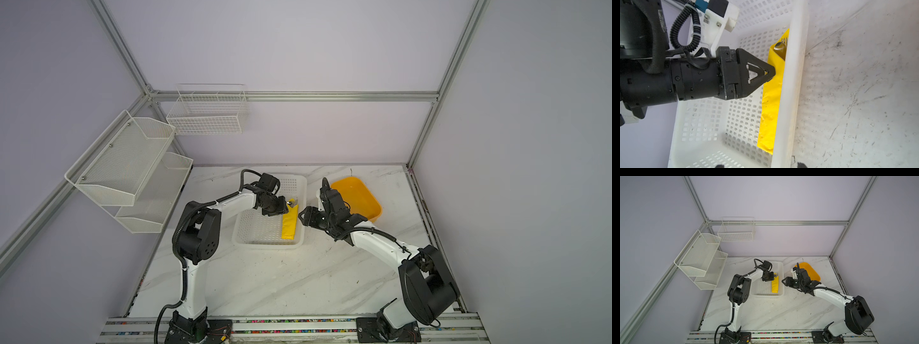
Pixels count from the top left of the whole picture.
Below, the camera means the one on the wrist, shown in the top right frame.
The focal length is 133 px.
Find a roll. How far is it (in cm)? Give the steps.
Location: (771, 111)
Opposite edges: (764, 150), (778, 40)
Size in the image = √((778 - 764)² + (150 - 40)²) = 111 px
Real size ≈ 18.5 cm
Distance from the camera = focal length · real size / size in the image = 133 · 18.5 / 111 = 22.2 cm
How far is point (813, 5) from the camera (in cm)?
23.4
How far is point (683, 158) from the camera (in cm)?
27.6
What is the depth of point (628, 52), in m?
0.13
